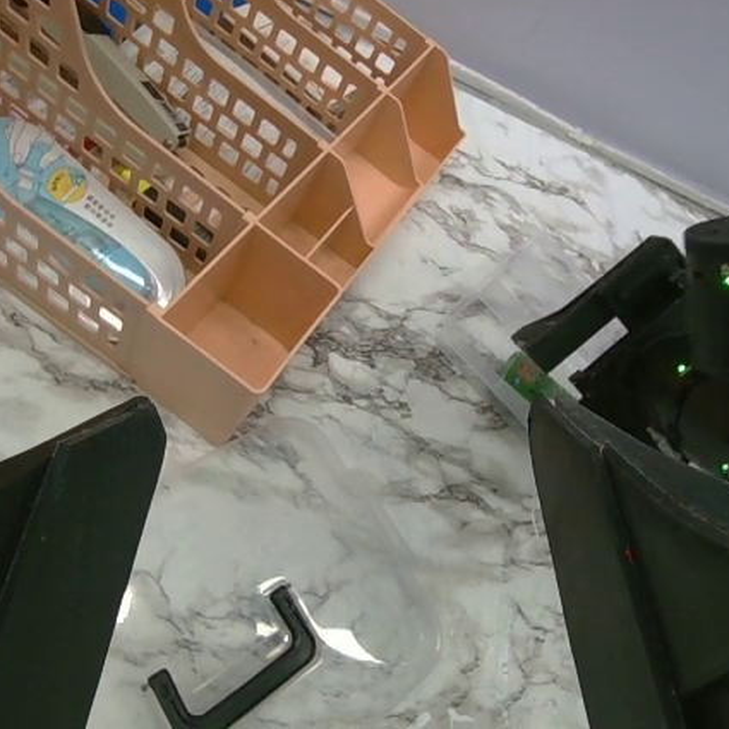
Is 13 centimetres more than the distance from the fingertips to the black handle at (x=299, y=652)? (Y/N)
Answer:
N
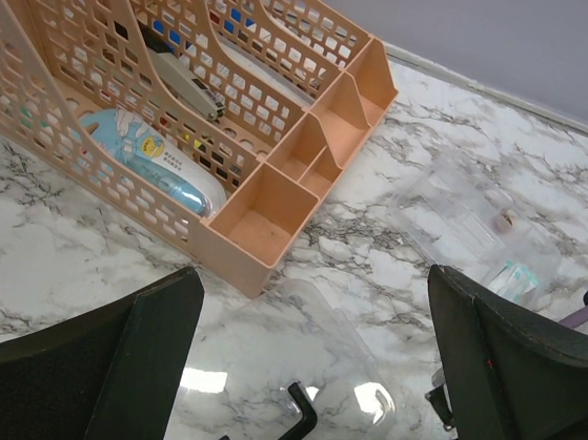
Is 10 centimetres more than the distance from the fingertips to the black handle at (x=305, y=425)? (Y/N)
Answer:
N
